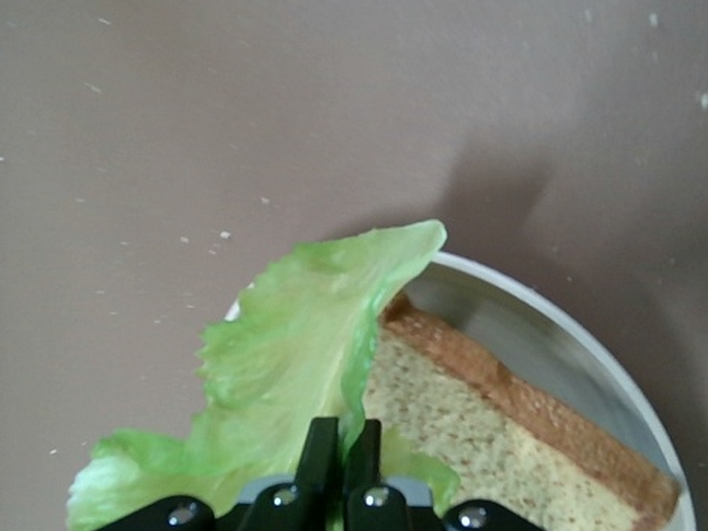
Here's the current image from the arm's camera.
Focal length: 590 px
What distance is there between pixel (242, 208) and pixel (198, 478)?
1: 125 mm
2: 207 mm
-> 1
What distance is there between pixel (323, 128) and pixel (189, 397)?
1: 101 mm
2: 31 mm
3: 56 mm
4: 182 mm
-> 4
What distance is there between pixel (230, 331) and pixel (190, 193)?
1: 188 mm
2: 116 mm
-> 2
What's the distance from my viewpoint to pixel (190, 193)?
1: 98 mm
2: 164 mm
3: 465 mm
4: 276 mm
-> 4
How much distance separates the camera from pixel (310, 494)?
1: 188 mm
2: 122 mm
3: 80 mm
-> 2
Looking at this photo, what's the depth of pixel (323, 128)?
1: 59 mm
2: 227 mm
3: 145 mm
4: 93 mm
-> 2
